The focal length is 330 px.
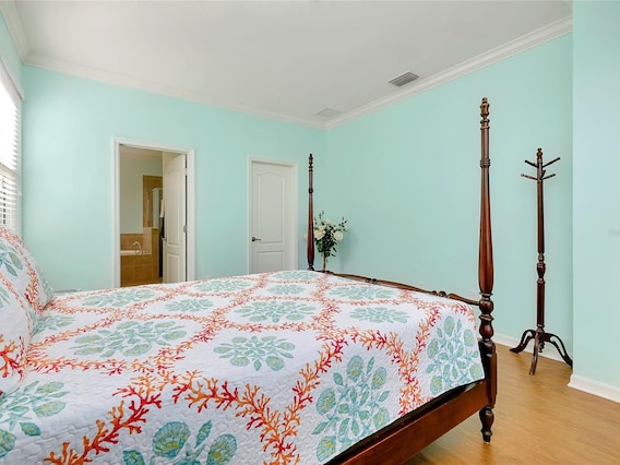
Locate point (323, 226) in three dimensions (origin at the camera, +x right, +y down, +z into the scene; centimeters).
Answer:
(18, -8, 442)

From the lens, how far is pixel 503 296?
121 inches

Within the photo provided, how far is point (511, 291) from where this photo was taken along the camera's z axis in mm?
3021

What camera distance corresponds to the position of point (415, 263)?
12.4 feet

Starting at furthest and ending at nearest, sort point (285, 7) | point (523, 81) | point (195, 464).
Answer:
1. point (523, 81)
2. point (285, 7)
3. point (195, 464)

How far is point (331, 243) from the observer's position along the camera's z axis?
446cm

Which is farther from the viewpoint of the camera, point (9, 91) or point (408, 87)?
point (408, 87)

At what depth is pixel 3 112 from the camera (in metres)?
2.45

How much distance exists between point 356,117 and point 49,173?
3.58 metres

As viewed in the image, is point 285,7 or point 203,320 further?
point 285,7

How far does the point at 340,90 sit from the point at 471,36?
1.43 metres

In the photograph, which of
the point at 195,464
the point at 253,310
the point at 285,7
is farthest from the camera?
the point at 285,7

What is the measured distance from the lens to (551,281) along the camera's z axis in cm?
276

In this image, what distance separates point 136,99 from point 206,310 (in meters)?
3.04

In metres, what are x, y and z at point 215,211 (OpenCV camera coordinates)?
(-1.18, -0.26, 4.06)

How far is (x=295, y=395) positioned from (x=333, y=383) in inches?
6.0

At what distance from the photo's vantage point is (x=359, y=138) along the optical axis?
4497 millimetres

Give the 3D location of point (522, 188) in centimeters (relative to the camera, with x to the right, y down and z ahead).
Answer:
(184, -38, 294)

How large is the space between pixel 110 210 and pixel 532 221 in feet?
13.1

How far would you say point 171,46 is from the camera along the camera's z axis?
2.85 m

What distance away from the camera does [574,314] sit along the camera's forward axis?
2323mm

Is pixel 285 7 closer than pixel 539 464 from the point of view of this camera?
No

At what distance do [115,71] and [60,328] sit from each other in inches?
119
